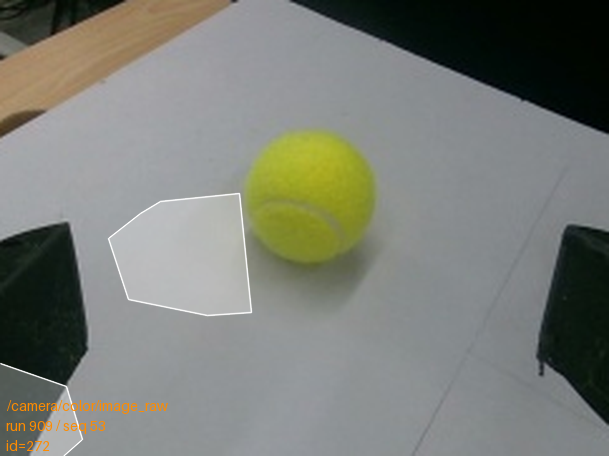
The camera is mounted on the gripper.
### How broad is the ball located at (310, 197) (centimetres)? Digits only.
6.3

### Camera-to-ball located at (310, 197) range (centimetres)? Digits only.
25.2

